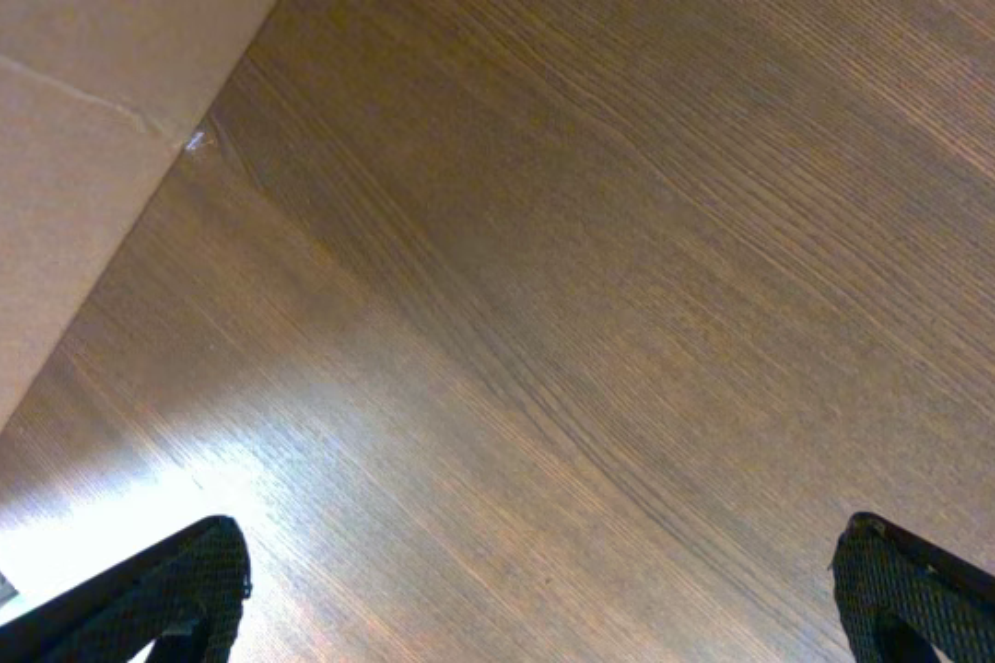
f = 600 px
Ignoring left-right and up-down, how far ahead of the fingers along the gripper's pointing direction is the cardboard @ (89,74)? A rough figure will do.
0.32 m

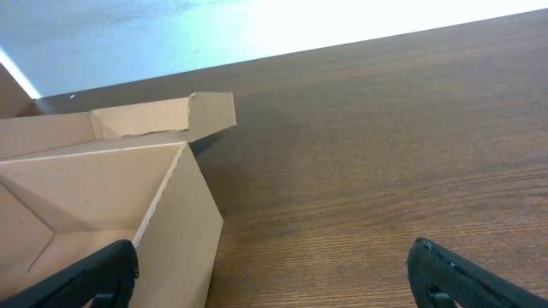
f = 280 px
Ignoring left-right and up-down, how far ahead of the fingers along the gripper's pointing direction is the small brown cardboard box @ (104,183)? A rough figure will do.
0.13 m

